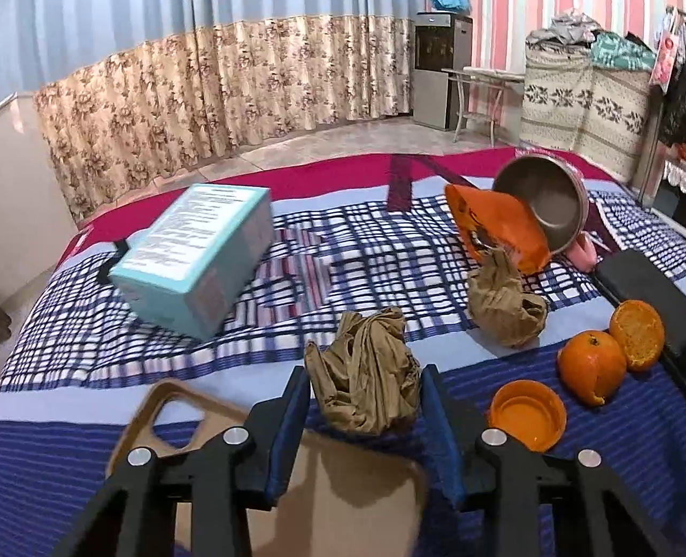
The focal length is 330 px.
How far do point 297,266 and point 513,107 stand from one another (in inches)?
97.86

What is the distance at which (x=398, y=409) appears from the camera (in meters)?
0.098

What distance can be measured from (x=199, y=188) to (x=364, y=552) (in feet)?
0.818

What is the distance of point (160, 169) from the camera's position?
1813 mm

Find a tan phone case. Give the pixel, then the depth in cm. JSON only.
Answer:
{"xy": [331, 536], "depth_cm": 10.3}

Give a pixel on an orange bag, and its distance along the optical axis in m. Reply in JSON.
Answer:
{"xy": [496, 226], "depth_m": 0.200}

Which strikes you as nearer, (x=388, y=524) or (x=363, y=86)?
(x=388, y=524)

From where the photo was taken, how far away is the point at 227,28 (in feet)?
5.057

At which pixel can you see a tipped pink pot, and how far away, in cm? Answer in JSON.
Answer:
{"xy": [546, 205], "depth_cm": 21.3}

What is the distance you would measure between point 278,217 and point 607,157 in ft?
6.396

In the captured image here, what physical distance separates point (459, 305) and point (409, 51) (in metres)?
2.867

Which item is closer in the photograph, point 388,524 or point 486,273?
point 388,524

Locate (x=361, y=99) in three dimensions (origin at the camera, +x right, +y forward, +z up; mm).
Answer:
(132, 2400, 1458)

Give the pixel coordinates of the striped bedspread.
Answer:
(551,531)

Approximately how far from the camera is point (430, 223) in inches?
10.19

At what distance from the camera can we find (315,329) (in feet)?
0.612

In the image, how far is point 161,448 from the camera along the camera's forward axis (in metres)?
0.133

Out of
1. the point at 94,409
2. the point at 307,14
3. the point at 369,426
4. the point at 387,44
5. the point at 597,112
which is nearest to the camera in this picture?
the point at 369,426

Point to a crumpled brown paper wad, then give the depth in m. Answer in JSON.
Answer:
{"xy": [363, 376], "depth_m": 0.107}

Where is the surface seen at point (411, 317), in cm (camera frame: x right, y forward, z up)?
(4.1, 19.5, -2.3)

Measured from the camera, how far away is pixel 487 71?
1.803 metres

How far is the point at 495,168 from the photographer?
12.73 inches
